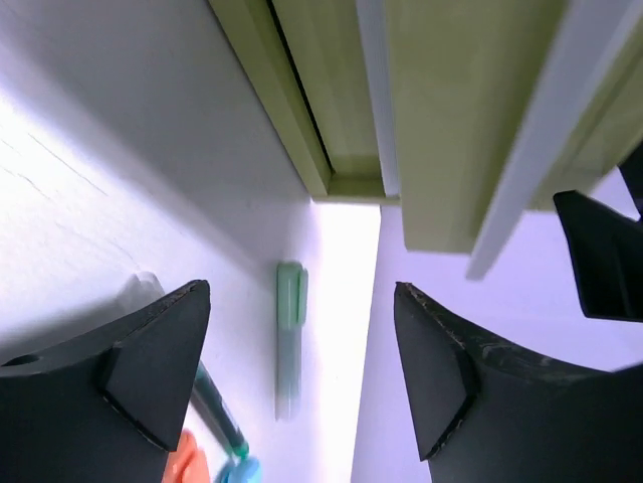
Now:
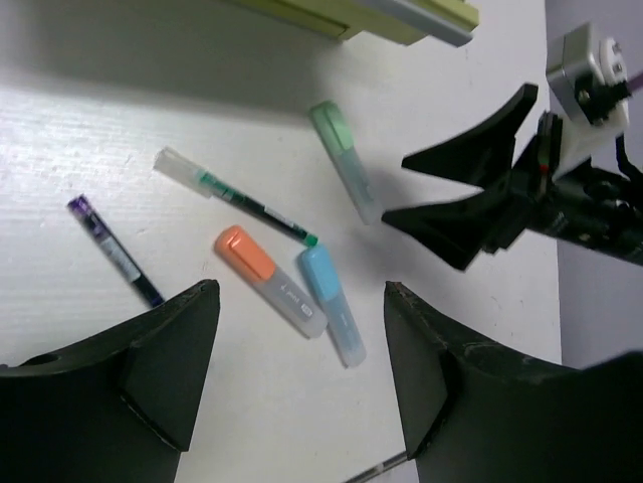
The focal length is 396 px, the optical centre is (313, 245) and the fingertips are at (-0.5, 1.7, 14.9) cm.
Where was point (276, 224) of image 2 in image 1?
[222, 427]
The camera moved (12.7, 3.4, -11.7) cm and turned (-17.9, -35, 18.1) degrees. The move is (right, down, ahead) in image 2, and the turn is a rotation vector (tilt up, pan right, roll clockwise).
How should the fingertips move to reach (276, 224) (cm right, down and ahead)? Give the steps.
Match in image 1: (222, 427)
Lens distortion: small
With the camera's turn undone = (222, 427) rotated by (17.9, 35, -18.1) degrees = (512, 279)
Parallax in x = 512 − 276 = 236 px
Pixels from centre = 512 − 313 = 199 px
Depth = (focal length × move right − pixels from centre × move ahead) / parallax = (396 × 12.7 − 199 × (-11.7)) / 236 = (5029.2 − (-2328.3)) / 236 = 7357.5 / 236 = 31.2 cm
Right of the camera = (x − centre x) × depth / focal length = (276 − 313) × 31.2 / 396 = -2.9 cm
Down from the camera = (y − centre y) × depth / focal length = (224 − 245) × 31.2 / 396 = -1.7 cm
From the fingertips = (right, down, depth) − fingertips = (-2.9, -1.7, 31.2) − (-0.5, 1.7, 14.9) = (-2.4, -3.4, 16.3) cm
Between the fingers? no
